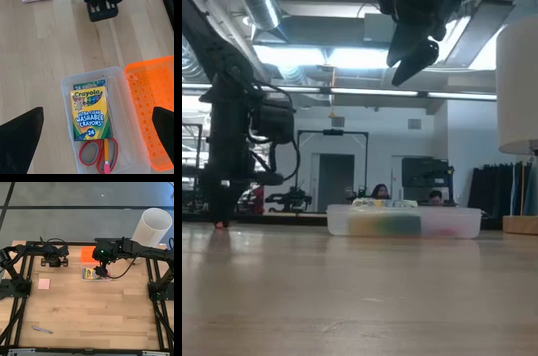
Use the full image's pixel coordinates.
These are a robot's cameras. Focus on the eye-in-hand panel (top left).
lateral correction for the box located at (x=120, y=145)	right
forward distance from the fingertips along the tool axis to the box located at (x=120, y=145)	16 cm
